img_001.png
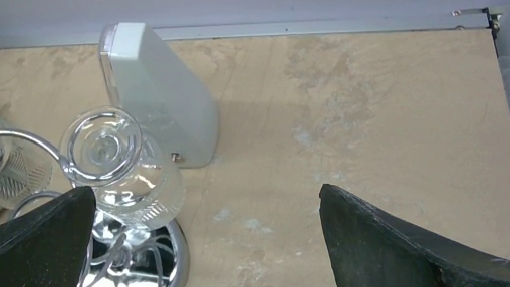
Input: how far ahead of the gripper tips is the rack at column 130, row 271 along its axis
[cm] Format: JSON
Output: {"result_cm": 9.0}
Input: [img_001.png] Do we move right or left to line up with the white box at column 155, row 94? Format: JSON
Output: {"result": "left"}
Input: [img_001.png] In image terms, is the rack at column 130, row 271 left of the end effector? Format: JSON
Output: {"result": true}
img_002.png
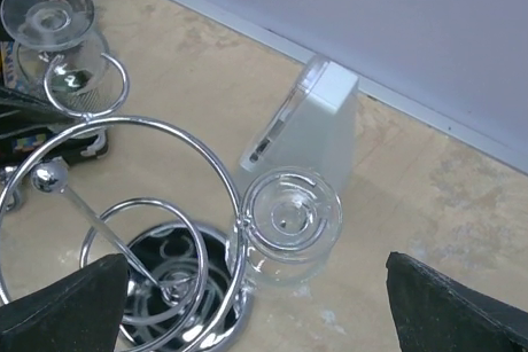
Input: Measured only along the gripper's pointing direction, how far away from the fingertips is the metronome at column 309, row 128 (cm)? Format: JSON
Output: {"result_cm": 18.0}
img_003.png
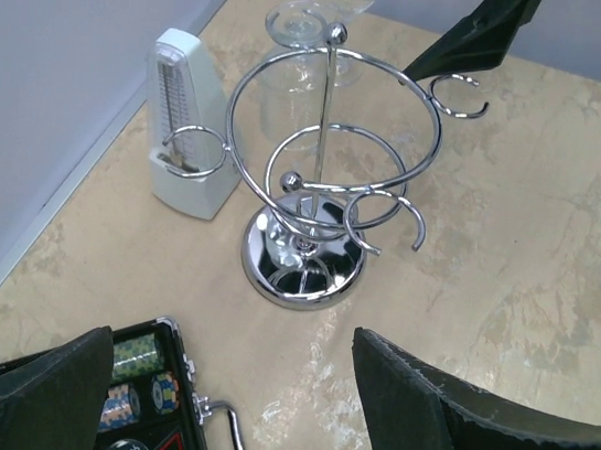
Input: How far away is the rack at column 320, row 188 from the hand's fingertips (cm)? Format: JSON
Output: {"result_cm": 13.5}
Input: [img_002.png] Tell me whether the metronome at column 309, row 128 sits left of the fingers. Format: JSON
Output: {"result": false}
